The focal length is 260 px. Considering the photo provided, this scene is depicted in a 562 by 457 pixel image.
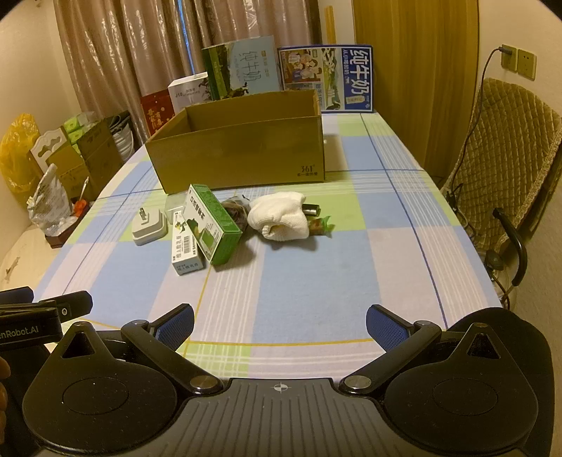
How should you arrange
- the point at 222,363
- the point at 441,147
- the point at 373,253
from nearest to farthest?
the point at 222,363 → the point at 373,253 → the point at 441,147

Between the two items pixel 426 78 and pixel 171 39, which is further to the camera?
pixel 171 39

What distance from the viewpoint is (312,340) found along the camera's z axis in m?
0.27

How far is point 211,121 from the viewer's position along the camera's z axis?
60.5 centimetres

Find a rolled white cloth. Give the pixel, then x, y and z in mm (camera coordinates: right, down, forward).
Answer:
(281, 216), at (-1, -34, 341)

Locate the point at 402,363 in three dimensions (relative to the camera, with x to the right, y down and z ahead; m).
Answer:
(0.034, 0.034, 0.063)

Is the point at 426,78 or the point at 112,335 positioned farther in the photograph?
the point at 426,78

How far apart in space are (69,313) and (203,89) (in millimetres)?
740

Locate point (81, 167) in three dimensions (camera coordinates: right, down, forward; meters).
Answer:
(-1.046, -0.391, 1.033)

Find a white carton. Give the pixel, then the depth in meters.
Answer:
(186, 251), 0.352 meters

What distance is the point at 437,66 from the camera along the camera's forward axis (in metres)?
0.66

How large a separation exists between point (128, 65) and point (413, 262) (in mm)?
1957

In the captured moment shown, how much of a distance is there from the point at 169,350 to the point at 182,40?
5.923 ft

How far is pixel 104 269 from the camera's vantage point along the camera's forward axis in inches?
15.06

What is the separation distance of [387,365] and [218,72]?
2.647 feet

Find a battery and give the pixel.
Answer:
(311, 209)

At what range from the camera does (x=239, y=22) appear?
3.796 feet

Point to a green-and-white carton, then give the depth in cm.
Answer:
[213,223], 33.3 cm

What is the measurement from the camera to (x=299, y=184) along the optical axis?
48.9 centimetres

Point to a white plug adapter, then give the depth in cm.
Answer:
(149, 228), 40.9 cm

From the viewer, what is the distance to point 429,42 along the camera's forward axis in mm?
598

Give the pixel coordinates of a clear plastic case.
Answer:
(172,207)

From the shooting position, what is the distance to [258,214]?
1.183ft
